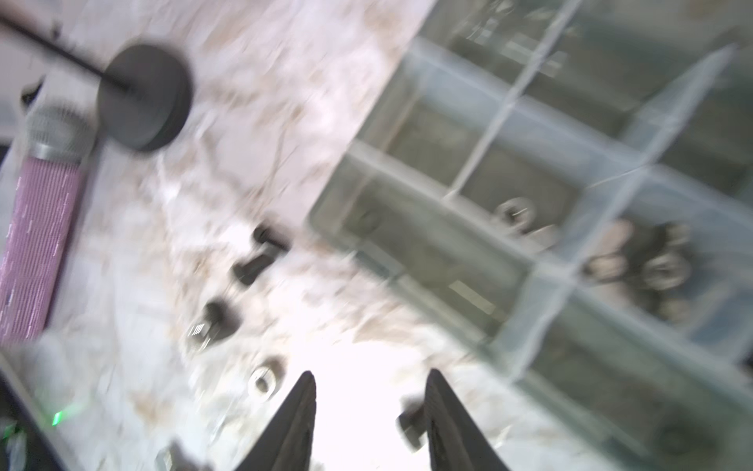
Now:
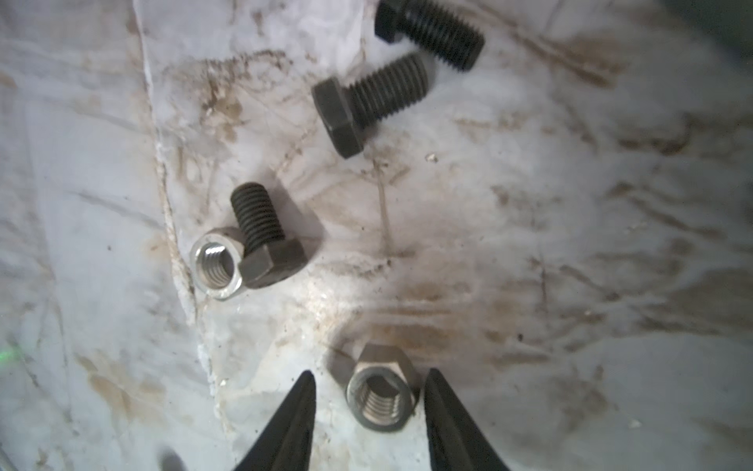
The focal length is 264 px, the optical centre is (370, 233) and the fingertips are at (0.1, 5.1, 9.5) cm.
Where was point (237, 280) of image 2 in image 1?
[208, 340]
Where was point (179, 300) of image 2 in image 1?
[181, 356]
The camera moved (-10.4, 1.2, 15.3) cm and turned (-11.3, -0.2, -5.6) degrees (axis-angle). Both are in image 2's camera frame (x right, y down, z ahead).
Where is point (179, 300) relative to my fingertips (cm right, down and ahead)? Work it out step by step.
Same point in image 1: (181, 356)
Lens distortion: small, but non-square pixels can throw off triangulation
Estimated depth ≈ 12.0 cm
Right of the camera ≈ -8.7 cm
Down from the camera ≈ 2.8 cm
Offset = (right, down, depth) - fingertips = (-8.7, 2.8, 12.0) - (0.1, 5.1, 9.5) = (-8.8, -2.3, 2.5) cm
Would closing now pinch that exact spot? no
